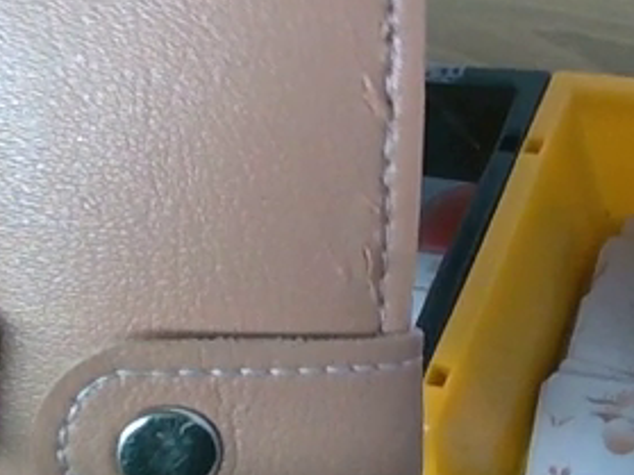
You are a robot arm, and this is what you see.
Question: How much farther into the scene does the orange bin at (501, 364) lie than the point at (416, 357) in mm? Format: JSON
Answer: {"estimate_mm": 195}

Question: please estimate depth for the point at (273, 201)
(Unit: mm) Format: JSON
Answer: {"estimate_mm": 88}

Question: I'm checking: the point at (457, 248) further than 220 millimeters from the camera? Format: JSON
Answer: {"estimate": true}

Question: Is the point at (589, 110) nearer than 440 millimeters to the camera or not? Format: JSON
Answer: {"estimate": true}

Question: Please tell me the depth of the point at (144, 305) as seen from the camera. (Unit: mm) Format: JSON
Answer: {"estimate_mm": 90}

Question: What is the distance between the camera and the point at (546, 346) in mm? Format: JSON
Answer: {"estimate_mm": 312}

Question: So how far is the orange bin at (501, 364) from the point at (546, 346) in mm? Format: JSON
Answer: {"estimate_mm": 35}

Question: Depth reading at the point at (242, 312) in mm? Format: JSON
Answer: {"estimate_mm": 89}

